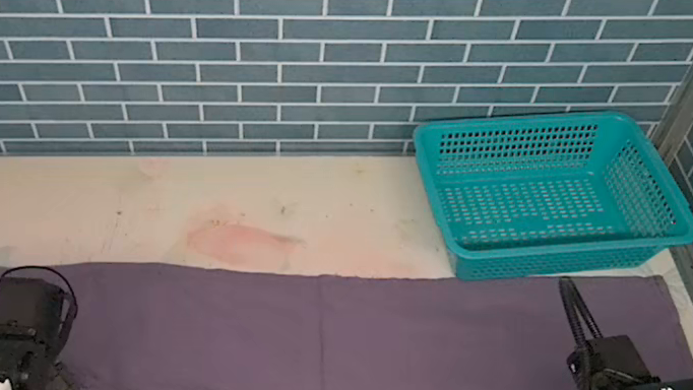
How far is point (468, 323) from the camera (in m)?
1.03
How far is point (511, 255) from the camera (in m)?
1.02
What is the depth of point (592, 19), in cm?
107.6
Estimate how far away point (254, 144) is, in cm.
126.2
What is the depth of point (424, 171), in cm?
108.9
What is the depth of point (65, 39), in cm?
109.5
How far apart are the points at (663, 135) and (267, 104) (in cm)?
64.8
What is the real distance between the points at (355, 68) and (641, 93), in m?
0.46
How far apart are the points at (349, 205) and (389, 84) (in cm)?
19.8
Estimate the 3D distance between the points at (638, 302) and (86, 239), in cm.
81.4
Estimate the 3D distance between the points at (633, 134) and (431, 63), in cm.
32.8
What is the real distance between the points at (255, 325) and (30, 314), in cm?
40.5
